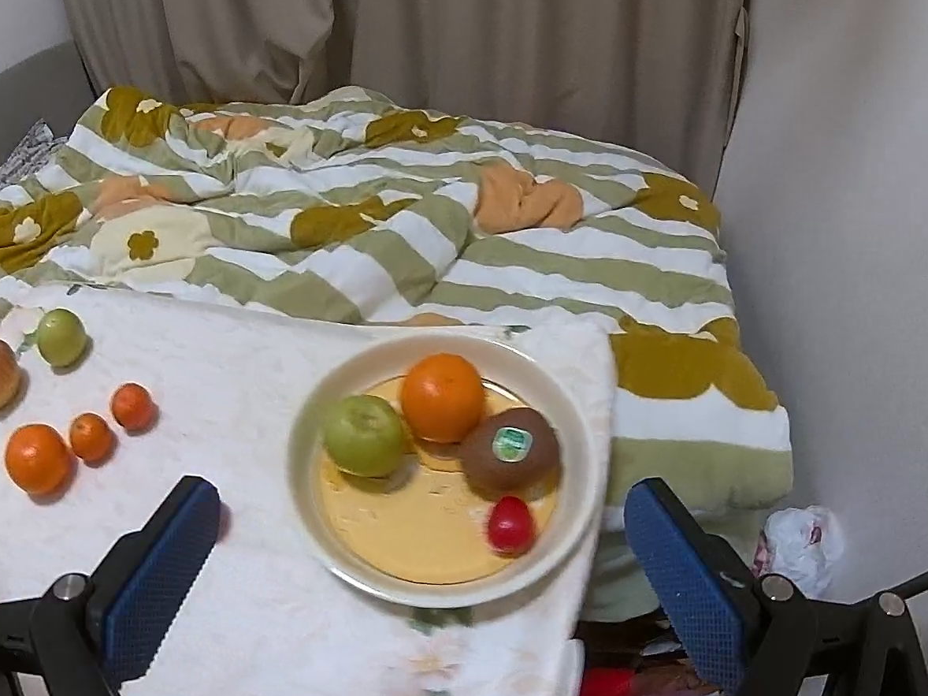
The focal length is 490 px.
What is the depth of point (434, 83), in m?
1.289
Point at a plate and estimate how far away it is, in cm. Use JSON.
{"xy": [502, 365], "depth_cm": 35.1}
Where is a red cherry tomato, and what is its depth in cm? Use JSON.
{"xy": [511, 529], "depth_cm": 25.8}
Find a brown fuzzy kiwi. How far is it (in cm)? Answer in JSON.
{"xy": [511, 450], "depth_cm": 27.5}
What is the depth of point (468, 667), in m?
0.227
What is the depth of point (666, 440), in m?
0.450
